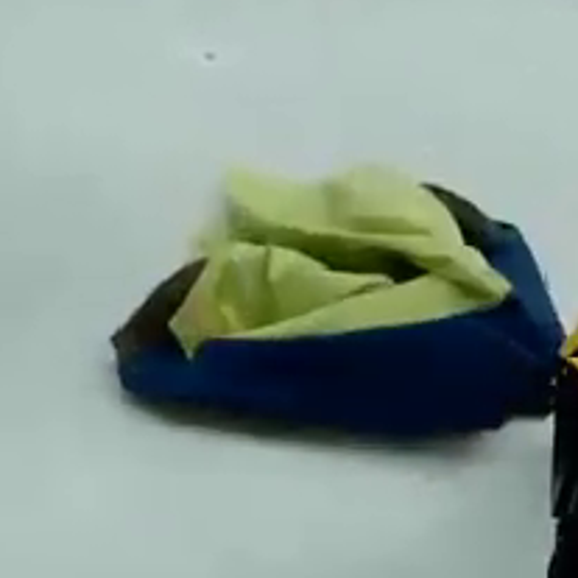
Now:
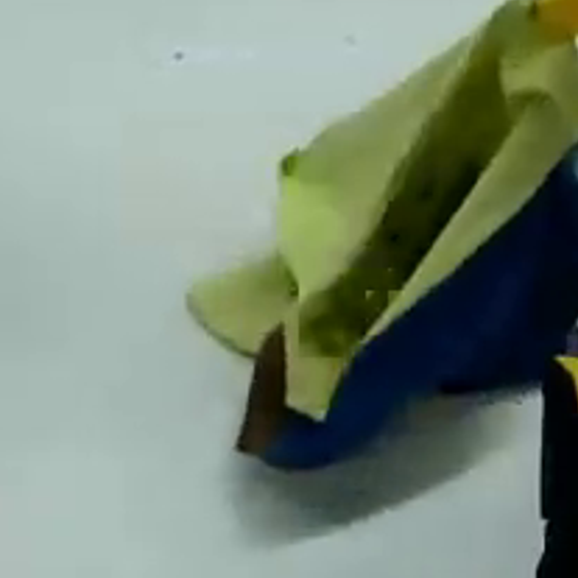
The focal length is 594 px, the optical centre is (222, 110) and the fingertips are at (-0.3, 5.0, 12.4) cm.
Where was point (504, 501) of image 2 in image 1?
[485, 509]
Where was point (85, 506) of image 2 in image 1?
[77, 499]
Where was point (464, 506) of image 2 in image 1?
[450, 513]
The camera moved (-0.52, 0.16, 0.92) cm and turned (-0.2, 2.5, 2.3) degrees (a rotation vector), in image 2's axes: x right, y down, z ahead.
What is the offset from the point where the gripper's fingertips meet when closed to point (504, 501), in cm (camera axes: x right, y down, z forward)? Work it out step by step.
Same point in image 1: (485, 509)
Lens distortion: too large to triangulate
Depth by eye ≈ 23.6 cm
Right of the camera ≈ 14.8 cm
Down from the camera ≈ 20.6 cm
Offset = (right, down, depth) - fingertips = (14.8, 20.6, 23.6) - (-0.3, 5.0, 12.4) = (15.1, 15.6, 11.2) cm
Would the fingertips close on that exact spot? no
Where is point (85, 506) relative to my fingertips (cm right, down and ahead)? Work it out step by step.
Same point in image 1: (77, 499)
Lens distortion: too large to triangulate
Depth by eye ≈ 22.8 cm
Right of the camera ≈ -6.4 cm
Down from the camera ≈ 18.6 cm
Offset = (right, down, depth) - fingertips = (-6.4, 18.6, 22.8) - (-0.3, 5.0, 12.4) = (-6.1, 13.6, 10.4) cm
Would the fingertips close on that exact spot? no
